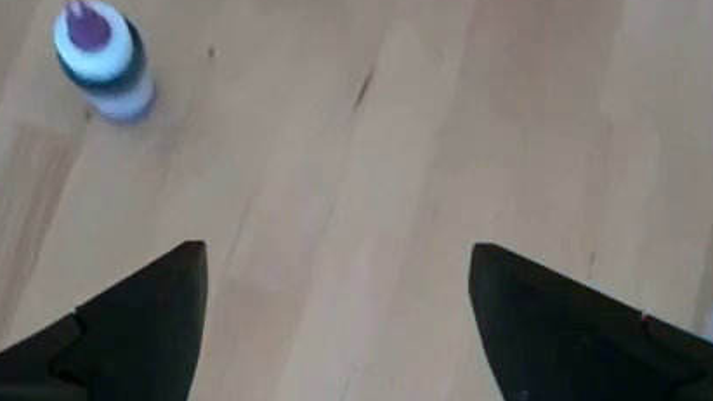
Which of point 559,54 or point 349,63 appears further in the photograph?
point 559,54

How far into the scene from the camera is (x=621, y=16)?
1.223ft

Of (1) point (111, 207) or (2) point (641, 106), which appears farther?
(2) point (641, 106)

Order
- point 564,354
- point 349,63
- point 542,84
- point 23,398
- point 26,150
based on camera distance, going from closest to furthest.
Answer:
1. point 23,398
2. point 564,354
3. point 26,150
4. point 349,63
5. point 542,84

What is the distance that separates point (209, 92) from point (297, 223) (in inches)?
3.41

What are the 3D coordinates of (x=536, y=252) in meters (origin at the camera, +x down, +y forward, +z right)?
(0.030, 0.347, 0.105)

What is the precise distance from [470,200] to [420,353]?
0.300 feet

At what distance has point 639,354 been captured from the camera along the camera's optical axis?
0.069 m

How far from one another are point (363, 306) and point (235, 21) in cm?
17.4

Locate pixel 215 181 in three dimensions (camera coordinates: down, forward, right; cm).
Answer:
(-1.0, 30.0, -7.7)

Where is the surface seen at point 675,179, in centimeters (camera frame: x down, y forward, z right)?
(-1.4, 37.5, 19.8)

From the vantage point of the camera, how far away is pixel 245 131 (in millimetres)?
306

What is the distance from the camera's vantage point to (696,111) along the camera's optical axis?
0.382 metres

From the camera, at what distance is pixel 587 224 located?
0.357 m

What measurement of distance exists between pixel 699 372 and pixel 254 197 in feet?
0.845

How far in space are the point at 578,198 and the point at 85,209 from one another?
0.933ft

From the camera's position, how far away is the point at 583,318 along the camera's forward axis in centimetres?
7.9

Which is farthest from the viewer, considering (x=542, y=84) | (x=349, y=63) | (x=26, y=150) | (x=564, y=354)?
(x=542, y=84)

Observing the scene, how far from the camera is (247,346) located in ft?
0.983

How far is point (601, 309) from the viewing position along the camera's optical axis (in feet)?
0.266

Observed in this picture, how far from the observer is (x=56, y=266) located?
0.906ft

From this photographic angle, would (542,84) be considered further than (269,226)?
Yes

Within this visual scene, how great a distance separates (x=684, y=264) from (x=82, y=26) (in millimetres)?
365
